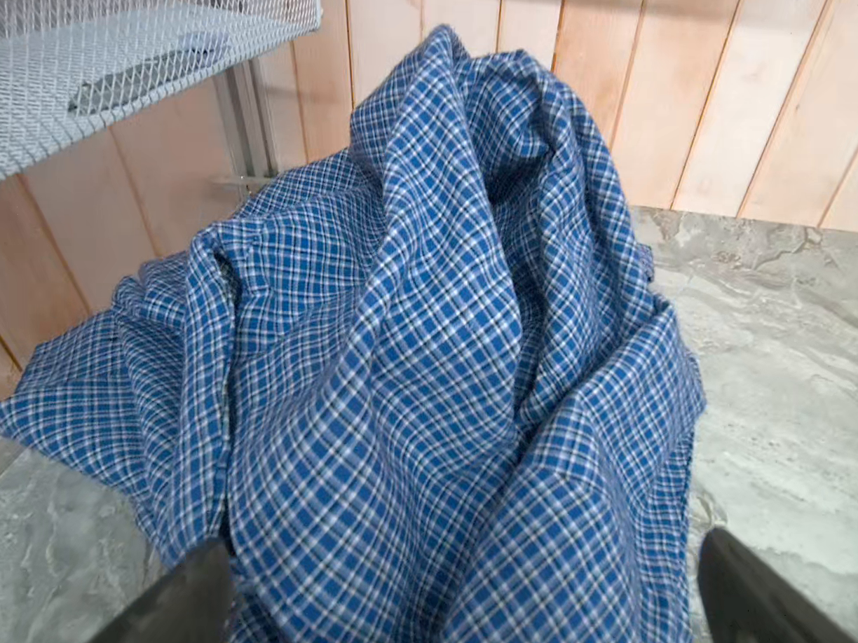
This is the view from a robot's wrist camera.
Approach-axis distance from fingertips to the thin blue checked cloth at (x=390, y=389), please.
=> 6.6 cm.
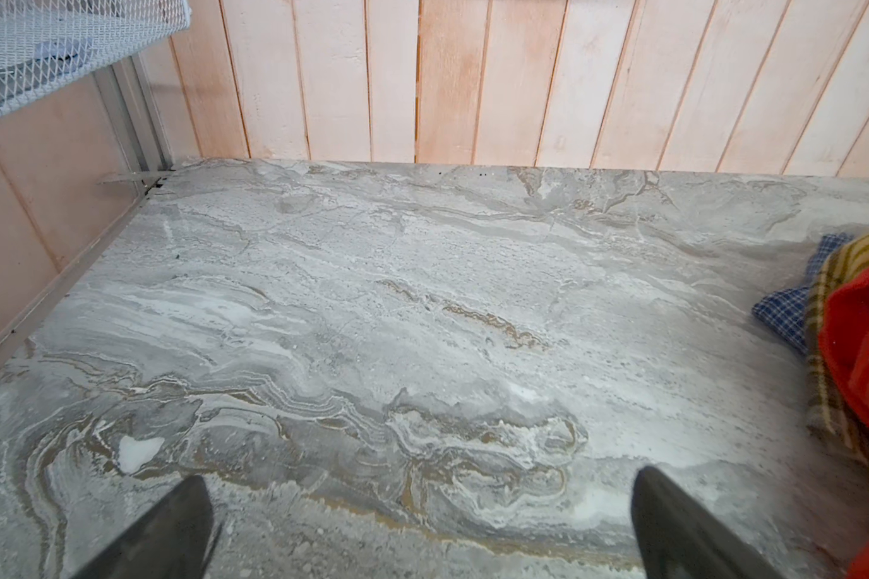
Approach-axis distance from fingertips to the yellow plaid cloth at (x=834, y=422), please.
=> 9.0 cm.
